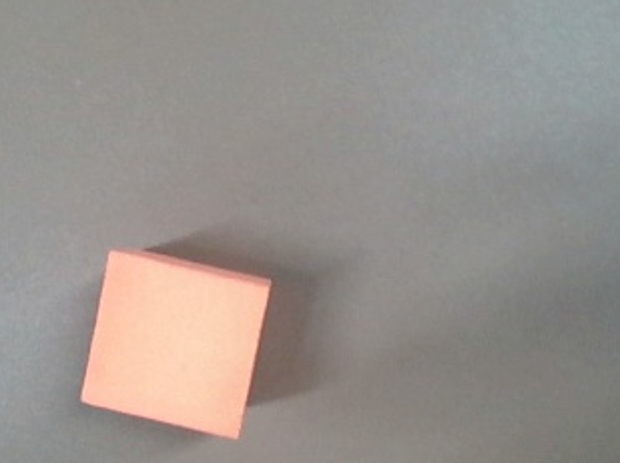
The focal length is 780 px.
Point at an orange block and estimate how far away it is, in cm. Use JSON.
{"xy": [179, 321], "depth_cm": 29.5}
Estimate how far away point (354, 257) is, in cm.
34.8
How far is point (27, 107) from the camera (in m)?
0.35
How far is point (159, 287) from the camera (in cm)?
29.5
